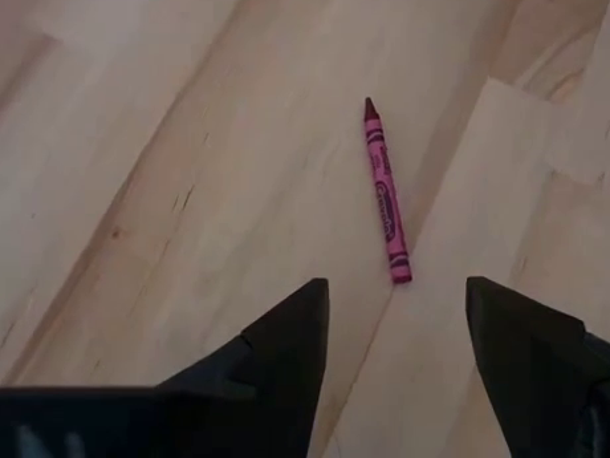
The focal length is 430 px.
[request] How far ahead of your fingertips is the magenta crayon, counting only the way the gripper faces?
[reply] 101 mm
